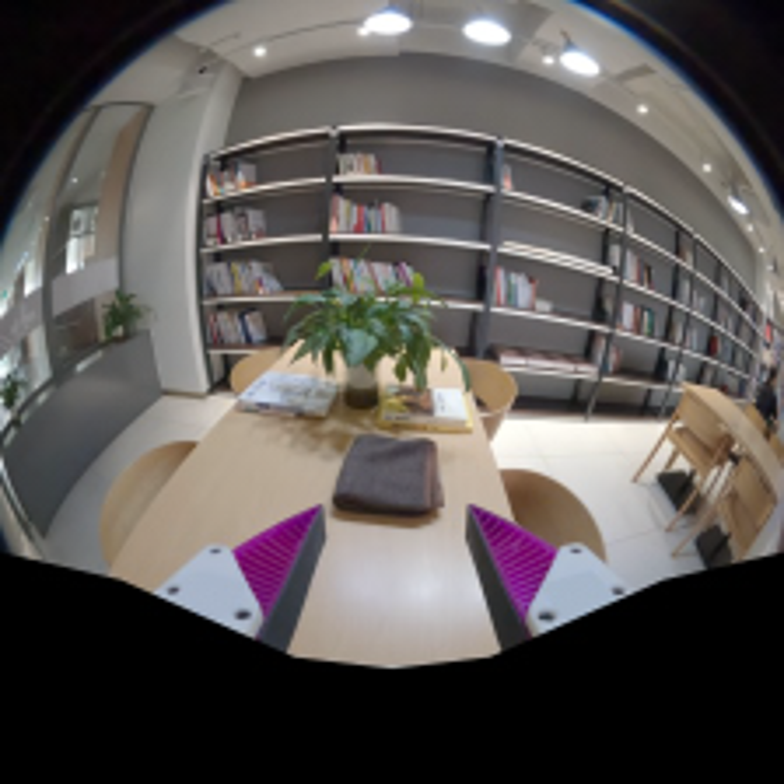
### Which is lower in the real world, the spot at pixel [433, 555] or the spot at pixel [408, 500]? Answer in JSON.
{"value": "spot at pixel [433, 555]"}

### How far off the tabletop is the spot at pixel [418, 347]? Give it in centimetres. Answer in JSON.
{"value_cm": 21.9}

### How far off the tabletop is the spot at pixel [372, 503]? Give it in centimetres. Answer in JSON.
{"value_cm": 2.6}

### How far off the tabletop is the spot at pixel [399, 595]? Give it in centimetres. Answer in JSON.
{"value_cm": 0.0}

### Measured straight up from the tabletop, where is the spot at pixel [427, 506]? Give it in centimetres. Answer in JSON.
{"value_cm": 2.5}

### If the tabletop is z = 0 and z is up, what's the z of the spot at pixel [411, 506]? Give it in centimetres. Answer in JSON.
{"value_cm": 2.4}

